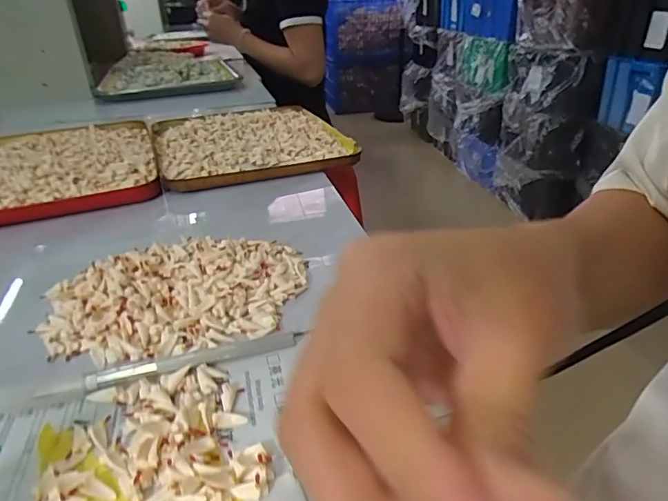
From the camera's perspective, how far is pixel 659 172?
0.253 meters

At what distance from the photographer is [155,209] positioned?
429 millimetres

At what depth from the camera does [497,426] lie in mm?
105

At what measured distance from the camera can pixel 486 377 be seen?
0.113 m

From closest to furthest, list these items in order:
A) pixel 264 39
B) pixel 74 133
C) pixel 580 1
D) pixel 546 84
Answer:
pixel 74 133
pixel 264 39
pixel 580 1
pixel 546 84

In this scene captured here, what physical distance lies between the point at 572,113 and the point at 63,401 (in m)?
2.117

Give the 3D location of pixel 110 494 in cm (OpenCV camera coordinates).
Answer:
(-8.5, 9.2, 18.0)

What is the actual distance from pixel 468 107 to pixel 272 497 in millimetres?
2767

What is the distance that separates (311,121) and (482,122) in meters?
2.277

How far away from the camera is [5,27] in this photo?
802 mm

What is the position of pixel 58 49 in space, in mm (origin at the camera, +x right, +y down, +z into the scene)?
(-491, -358, 845)

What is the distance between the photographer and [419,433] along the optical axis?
92 mm

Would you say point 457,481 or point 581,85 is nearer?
point 457,481

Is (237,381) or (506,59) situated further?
(506,59)

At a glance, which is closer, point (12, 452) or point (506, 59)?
point (12, 452)

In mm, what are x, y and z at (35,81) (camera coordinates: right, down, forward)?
(-542, -306, 860)

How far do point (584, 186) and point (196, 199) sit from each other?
1979 mm

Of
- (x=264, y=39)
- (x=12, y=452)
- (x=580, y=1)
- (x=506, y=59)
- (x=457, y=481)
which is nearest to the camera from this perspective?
(x=457, y=481)

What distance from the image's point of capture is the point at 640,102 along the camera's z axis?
1.780 metres

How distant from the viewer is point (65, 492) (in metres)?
0.177

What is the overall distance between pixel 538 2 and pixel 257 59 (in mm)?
1381

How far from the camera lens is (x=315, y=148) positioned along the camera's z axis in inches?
20.21

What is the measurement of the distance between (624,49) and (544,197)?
652 millimetres
